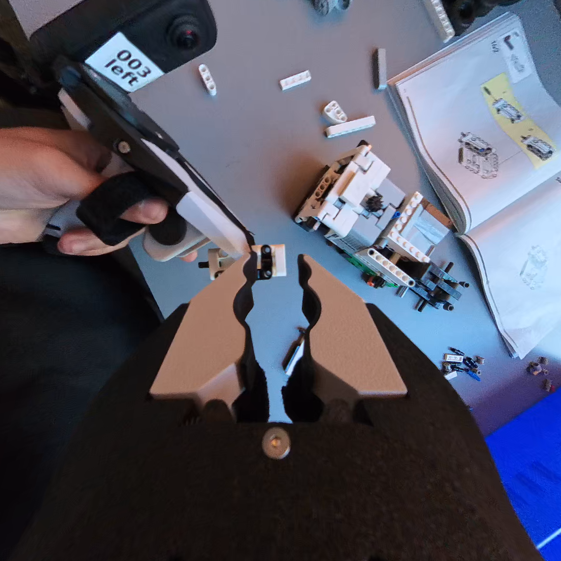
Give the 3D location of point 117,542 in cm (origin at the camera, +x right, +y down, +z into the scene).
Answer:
(-2.6, 4.2, 3.8)

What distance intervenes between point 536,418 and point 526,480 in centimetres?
9.4

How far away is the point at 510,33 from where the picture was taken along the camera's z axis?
0.883 ft

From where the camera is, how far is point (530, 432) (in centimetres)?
30.0

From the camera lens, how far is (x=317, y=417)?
0.271 m

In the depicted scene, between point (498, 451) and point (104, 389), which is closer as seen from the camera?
point (104, 389)

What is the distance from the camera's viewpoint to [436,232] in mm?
217

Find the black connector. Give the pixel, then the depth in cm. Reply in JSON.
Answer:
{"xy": [266, 261], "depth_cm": 16.8}

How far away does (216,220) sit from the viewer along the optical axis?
0.151 metres

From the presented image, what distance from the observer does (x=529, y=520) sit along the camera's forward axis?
0.757 ft

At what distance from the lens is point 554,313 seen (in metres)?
0.318

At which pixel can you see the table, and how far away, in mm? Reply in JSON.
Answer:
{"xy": [258, 145], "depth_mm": 243}

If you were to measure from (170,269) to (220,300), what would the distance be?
0.170 m

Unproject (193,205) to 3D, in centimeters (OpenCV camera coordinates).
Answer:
(-5.3, -4.6, 14.3)

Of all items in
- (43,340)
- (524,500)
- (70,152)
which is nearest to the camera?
(70,152)

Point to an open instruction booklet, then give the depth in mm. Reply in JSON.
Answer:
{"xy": [485, 152], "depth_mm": 268}

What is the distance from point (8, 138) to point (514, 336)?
20.37 inches

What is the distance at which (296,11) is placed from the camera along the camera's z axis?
0.236 meters

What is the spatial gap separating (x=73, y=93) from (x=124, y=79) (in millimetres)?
60
